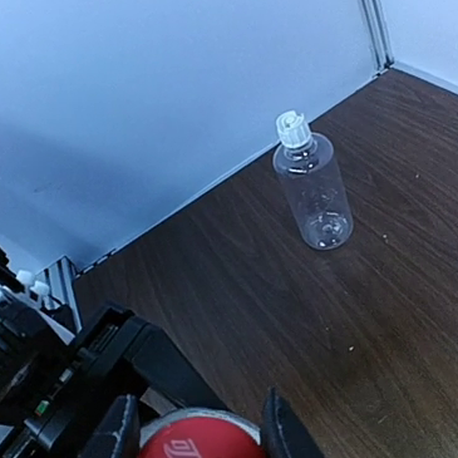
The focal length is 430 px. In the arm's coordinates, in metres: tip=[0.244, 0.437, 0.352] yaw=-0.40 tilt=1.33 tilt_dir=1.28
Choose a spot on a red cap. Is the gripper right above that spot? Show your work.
Red cap: at (200, 457)
Spot straight below the gripper: (200, 420)
Offset right in the picture ~ 0.005 m
Offset up in the picture ~ -0.013 m
Picture right, in the arm's axes = (cos(yaw), sin(yaw)) = (cos(-0.40), sin(-0.40)) = (0.921, -0.389)
Picture up, in the arm's axes = (-sin(yaw), cos(yaw)) = (0.389, 0.921)
Move = offset right * picture right + offset up * picture up = 0.005 * (0.921, -0.389) + (-0.013) * (0.389, 0.921) = (0.000, -0.014) m
New position = tip + move = (0.244, 0.437) + (0.000, -0.014) = (0.244, 0.423) m
Length of the move = sqrt(0.000**2 + (-0.014)**2) = 0.014 m
Lined up (within 0.02 m)? 0.014 < 0.02, so yes
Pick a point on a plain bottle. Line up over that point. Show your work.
Plain bottle: at (305, 163)
Spot straight below the gripper: (200, 420)
Offset right in the picture ~ 0.041 m
Offset up in the picture ~ 0.319 m
Picture right, in the arm's axes = (cos(yaw), sin(yaw)) = (cos(-0.40), sin(-0.40)) = (0.921, -0.389)
Picture up, in the arm's axes = (-sin(yaw), cos(yaw)) = (0.389, 0.921)
Move = offset right * picture right + offset up * picture up = 0.041 * (0.921, -0.389) + 0.319 * (0.389, 0.921) = (0.162, 0.278) m
New position = tip + move = (0.244, 0.437) + (0.162, 0.278) = (0.406, 0.715) m
Length of the move = sqrt(0.162**2 + 0.278**2) = 0.322 m
Lined up before moving (within 0.02 m)? 0.322 >= 0.02, so no
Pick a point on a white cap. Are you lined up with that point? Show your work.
White cap: at (291, 126)
Spot straight below the gripper: (200, 420)
Offset right in the picture ~ 0.042 m
Offset up in the picture ~ 0.329 m
Picture right, in the arm's axes = (cos(yaw), sin(yaw)) = (cos(-0.40), sin(-0.40)) = (0.921, -0.389)
Picture up, in the arm's axes = (-sin(yaw), cos(yaw)) = (0.389, 0.921)
Move = offset right * picture right + offset up * picture up = 0.042 * (0.921, -0.389) + 0.329 * (0.389, 0.921) = (0.167, 0.287) m
New position = tip + move = (0.244, 0.437) + (0.167, 0.287) = (0.411, 0.724) m
Length of the move = sqrt(0.167**2 + 0.287**2) = 0.332 m
Lined up (within 0.02 m)? 0.332 >= 0.02, so no
